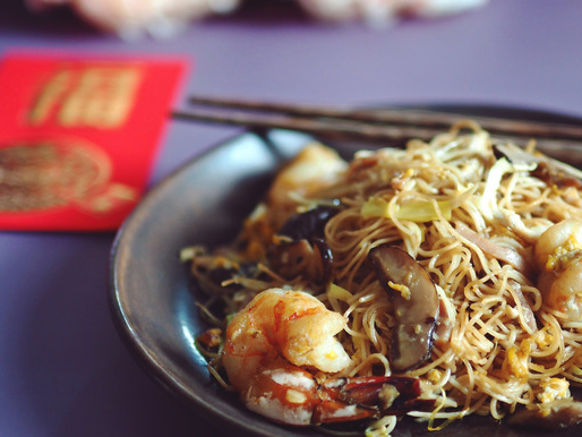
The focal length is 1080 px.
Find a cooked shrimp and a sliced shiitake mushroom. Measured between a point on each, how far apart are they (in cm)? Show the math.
Cooked shrimp: pixel (304, 363), depth ≈ 31.5 cm
Sliced shiitake mushroom: pixel (408, 306), depth ≈ 32.9 cm
Offset in the image plane ≈ 3.5 cm
Depth offset = 32.9 - 31.5 = 1.4 cm
Distance = √(offset in the image plane² + depth offset²) = √(3.5² + 1.4²) = 3.8 cm
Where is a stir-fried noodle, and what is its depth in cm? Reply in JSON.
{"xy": [473, 268], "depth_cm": 34.2}
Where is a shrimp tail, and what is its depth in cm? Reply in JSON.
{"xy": [367, 397], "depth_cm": 31.3}
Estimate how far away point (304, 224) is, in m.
0.37
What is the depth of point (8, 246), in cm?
45.0
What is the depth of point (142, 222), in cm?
38.5
